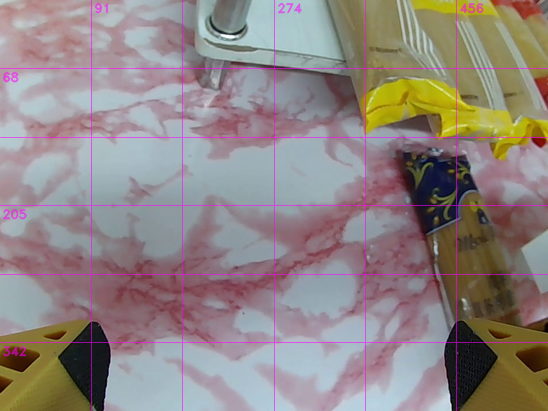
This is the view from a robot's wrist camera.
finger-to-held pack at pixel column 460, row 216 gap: 268 mm.
